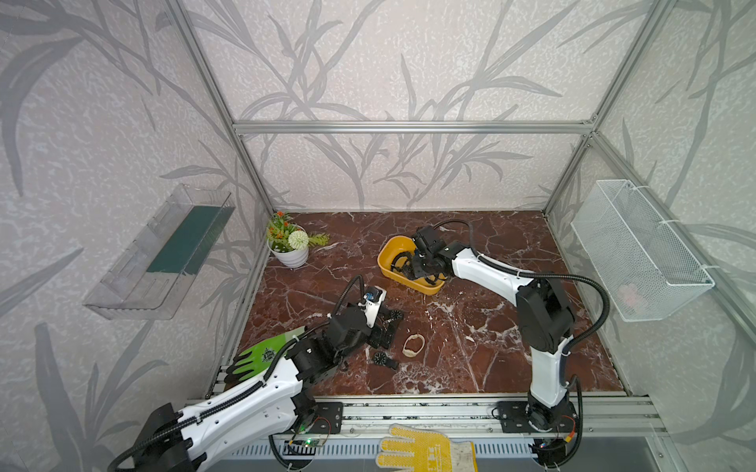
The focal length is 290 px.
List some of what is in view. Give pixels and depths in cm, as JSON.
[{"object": "beige strap watch", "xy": [410, 353], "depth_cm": 83.9}, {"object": "potted artificial plant", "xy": [289, 243], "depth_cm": 94.0}, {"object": "aluminium front rail", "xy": [312, 417], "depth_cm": 66.3}]
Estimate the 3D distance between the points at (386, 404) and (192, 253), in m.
0.610
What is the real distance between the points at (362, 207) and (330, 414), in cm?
78.1
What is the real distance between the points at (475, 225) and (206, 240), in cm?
92.6
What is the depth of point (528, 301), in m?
0.498
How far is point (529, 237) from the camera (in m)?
1.147
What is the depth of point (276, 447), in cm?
71.1
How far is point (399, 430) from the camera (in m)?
0.727
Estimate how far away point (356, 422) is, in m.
0.752
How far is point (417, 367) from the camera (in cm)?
83.2
